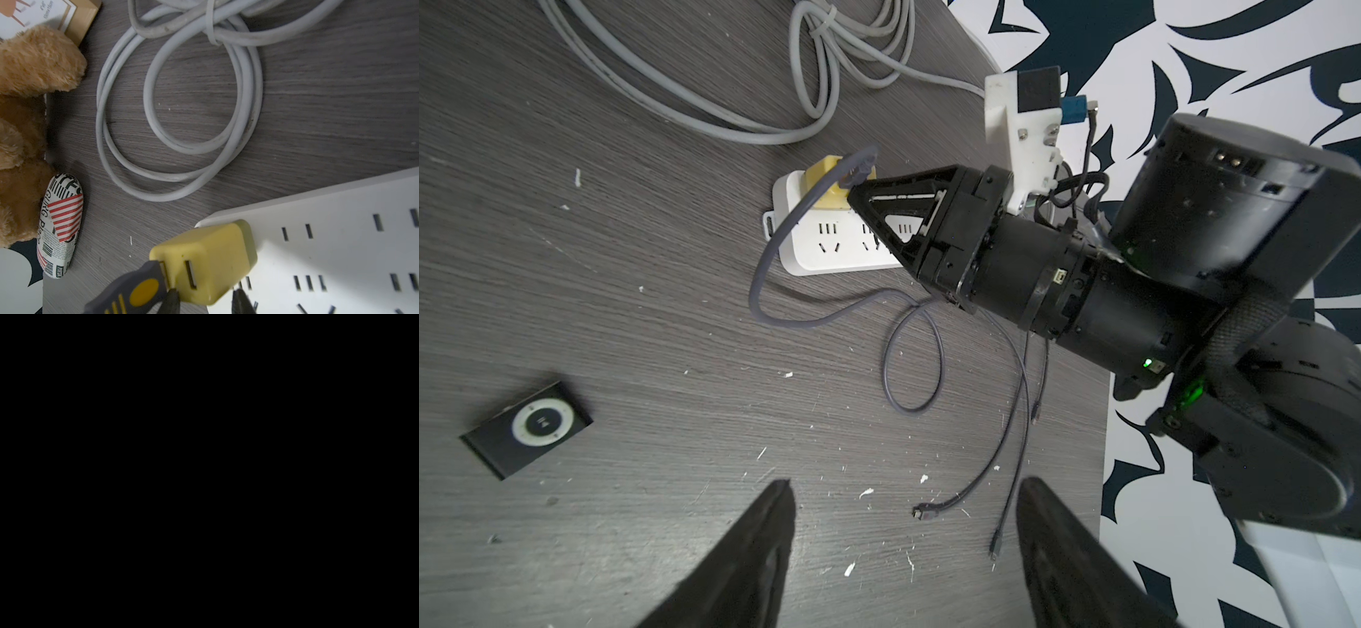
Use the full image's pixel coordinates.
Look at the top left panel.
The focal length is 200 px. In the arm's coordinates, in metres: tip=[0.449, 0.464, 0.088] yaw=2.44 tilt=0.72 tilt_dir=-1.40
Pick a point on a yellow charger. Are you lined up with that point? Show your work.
Yellow charger: at (206, 260)
Where the gripper would land if lowered straight down: (211, 298)
Error right in the picture: about 0.002 m
Error up in the picture: about 0.020 m
Picture right, in the arm's axes = (cos(yaw), sin(yaw)) = (cos(2.44), sin(2.44)) = (-0.764, 0.645)
Picture up, in the arm's axes = (-sin(yaw), cos(yaw)) = (-0.645, -0.764)
Move = error right * picture right + error up * picture up = 0.002 * (-0.764, 0.645) + 0.020 * (-0.645, -0.764) = (-0.014, -0.014) m
New position = tip + move = (0.449, 0.464) + (-0.014, -0.014) = (0.435, 0.450) m
Distance to move = sqrt((-0.014)^2 + (-0.014)^2) = 0.01980 m
Lined up (within 0.02 m)? 0.01980 < 0.02, so yes
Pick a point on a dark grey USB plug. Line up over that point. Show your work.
Dark grey USB plug: at (124, 301)
Where the gripper would land if lowered straight down: (211, 298)
Error right in the picture: about -0.021 m
Error up in the picture: about 0.007 m
Picture right, in the arm's axes = (cos(yaw), sin(yaw)) = (cos(2.44), sin(2.44)) = (-0.764, 0.645)
Picture up, in the arm's axes = (-sin(yaw), cos(yaw)) = (-0.645, -0.764)
Move = error right * picture right + error up * picture up = -0.021 * (-0.764, 0.645) + 0.007 * (-0.645, -0.764) = (0.012, -0.019) m
New position = tip + move = (0.449, 0.464) + (0.012, -0.019) = (0.461, 0.445) m
Distance to move = sqrt(0.012^2 + (-0.019)^2) = 0.022 m
Lined up before moving (within 0.02 m)? 0.022 >= 0.02, so no
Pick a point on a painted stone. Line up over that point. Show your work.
Painted stone: at (61, 225)
Where the gripper would land if lowered straight down: (211, 298)
Error right in the picture: about -0.260 m
Error up in the picture: about -0.008 m, after correcting for the viewing angle (in raw pixels, the point is above the landing spot)
Picture right, in the arm's axes = (cos(yaw), sin(yaw)) = (cos(2.44), sin(2.44)) = (-0.764, 0.645)
Picture up, in the arm's axes = (-sin(yaw), cos(yaw)) = (-0.645, -0.764)
Move = error right * picture right + error up * picture up = -0.260 * (-0.764, 0.645) + (-0.008) * (-0.645, -0.764) = (0.204, -0.162) m
New position = tip + move = (0.449, 0.464) + (0.204, -0.162) = (0.653, 0.302) m
Distance to move = sqrt(0.204^2 + (-0.162)^2) = 0.260 m
Lined up before moving (within 0.02 m)? 0.260 >= 0.02, so no
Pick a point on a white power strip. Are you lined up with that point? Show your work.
White power strip: at (371, 250)
Where the gripper would land if lowered straight down: (211, 298)
Error right in the picture: about 0.061 m
Error up in the picture: about 0.022 m
Picture right, in the arm's axes = (cos(yaw), sin(yaw)) = (cos(2.44), sin(2.44)) = (-0.764, 0.645)
Picture up, in the arm's axes = (-sin(yaw), cos(yaw)) = (-0.645, -0.764)
Move = error right * picture right + error up * picture up = 0.061 * (-0.764, 0.645) + 0.022 * (-0.645, -0.764) = (-0.061, 0.023) m
New position = tip + move = (0.449, 0.464) + (-0.061, 0.023) = (0.388, 0.487) m
Distance to move = sqrt((-0.061)^2 + 0.023^2) = 0.065 m
Lined up (within 0.02 m)? 0.065 >= 0.02, so no
